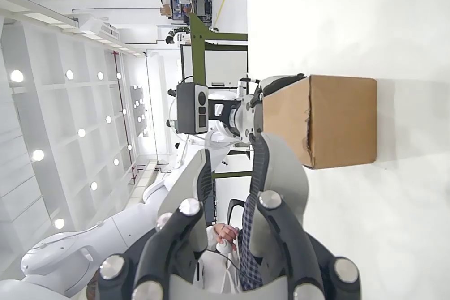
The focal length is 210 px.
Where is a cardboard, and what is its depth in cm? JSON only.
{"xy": [326, 117], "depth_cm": 18.9}
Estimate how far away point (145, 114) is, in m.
6.289
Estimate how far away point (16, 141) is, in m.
3.400
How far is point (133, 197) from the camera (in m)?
6.158
